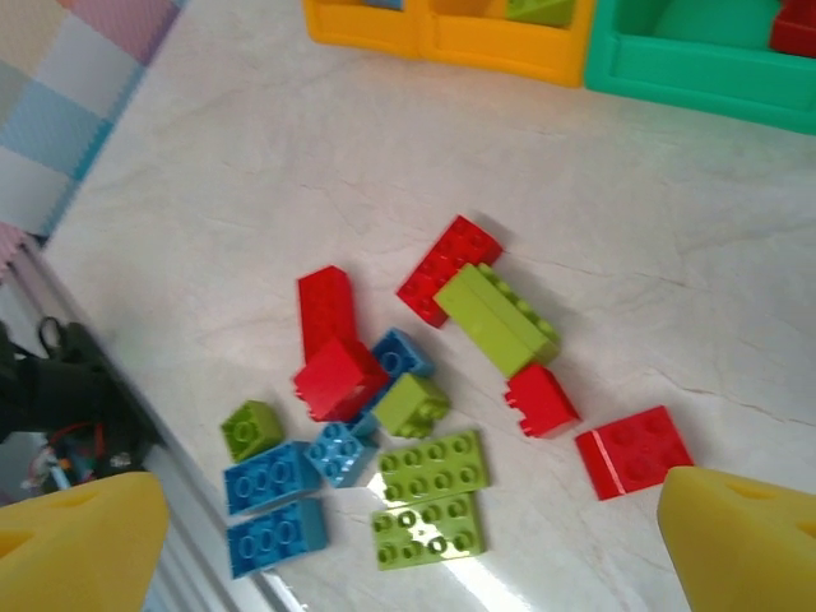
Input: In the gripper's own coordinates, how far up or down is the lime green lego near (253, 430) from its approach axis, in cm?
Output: 15.2 centimetres down
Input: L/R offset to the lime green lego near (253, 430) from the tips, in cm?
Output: 10.4 centimetres left
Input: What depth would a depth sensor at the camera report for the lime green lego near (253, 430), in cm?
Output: ~34.0 centimetres
